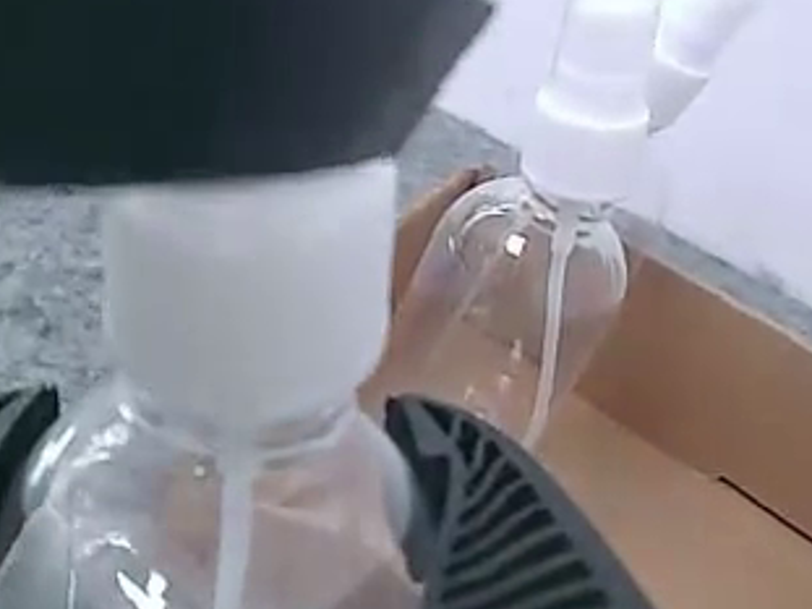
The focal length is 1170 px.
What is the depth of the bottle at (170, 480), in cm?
10.9
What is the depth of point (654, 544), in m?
0.323
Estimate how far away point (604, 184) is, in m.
0.235
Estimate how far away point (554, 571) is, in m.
0.094
